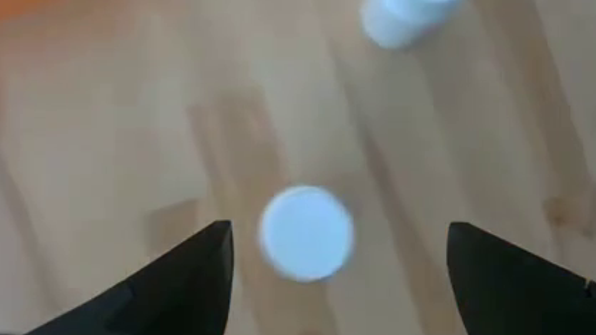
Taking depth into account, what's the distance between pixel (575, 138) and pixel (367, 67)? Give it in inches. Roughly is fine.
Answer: 5 inches.
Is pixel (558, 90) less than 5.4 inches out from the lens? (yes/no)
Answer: No.
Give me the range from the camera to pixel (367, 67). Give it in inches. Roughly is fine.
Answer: 10 inches.
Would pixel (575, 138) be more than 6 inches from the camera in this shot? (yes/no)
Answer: Yes.
